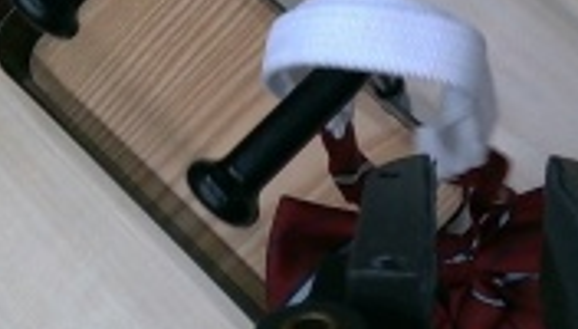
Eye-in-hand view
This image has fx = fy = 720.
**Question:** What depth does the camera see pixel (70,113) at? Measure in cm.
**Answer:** 33.7

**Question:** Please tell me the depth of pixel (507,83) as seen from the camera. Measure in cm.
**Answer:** 30.2

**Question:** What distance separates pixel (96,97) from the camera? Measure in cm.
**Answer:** 33.5

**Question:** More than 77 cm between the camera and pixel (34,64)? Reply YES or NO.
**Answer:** NO

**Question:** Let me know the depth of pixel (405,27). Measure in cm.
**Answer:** 11.0

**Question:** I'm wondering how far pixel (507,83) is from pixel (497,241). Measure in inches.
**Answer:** 3.2

